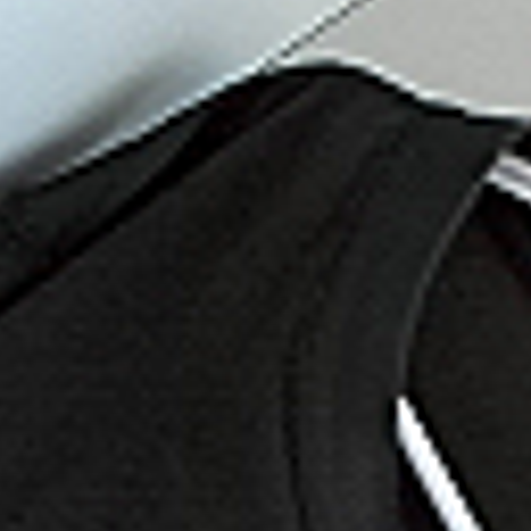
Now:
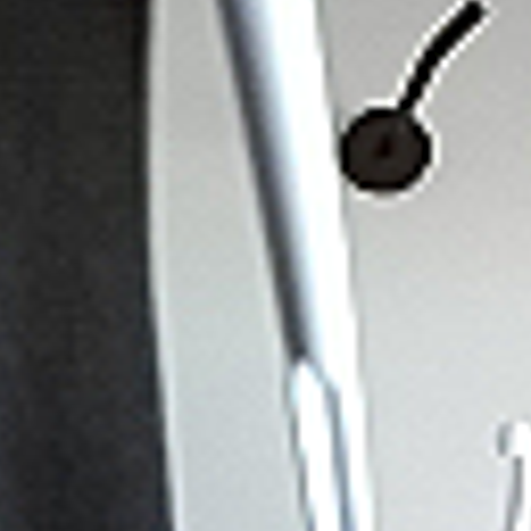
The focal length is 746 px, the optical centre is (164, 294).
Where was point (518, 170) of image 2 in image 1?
out of view
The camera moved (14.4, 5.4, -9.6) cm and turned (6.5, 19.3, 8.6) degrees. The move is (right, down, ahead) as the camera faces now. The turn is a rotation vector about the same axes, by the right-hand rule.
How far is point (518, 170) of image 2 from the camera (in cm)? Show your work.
Same point in image 1: out of view, so can't triangulate
Depth ≈ 36.5 cm
